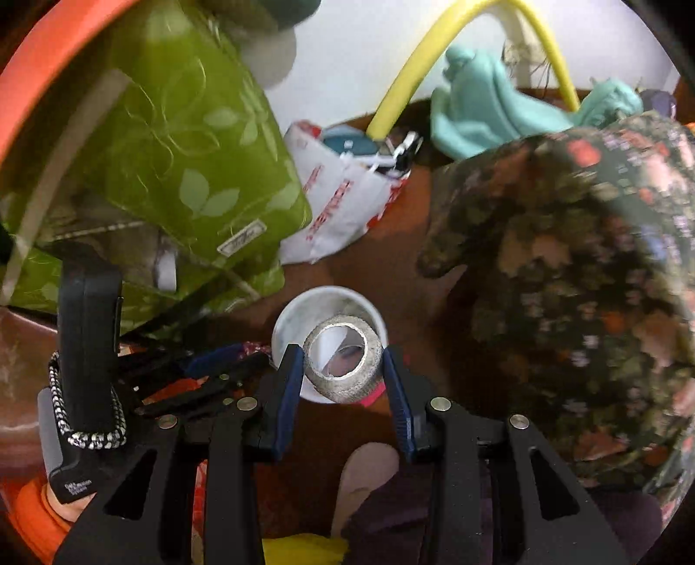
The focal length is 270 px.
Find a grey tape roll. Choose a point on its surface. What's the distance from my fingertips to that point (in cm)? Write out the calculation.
Where the fingertips would meet: at (341, 361), depth ~ 12.9 cm
Grey tape roll: at (358, 383), depth ~ 10.9 cm
Forward = object depth - fingertip depth = 10.9 - 12.9 = -2.0 cm
Right of the fingertips ~ 0.7 cm
Down from the fingertips ~ 0.4 cm
Total distance = sqrt(forward**2 + right**2 + down**2) = sqrt((-2.0)**2 + 0.7**2 + 0.4**2) = 2.2 cm
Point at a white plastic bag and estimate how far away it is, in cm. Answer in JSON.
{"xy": [348, 197], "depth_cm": 52.5}
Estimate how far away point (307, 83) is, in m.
0.524
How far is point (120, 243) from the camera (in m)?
0.205
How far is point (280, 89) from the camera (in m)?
0.517
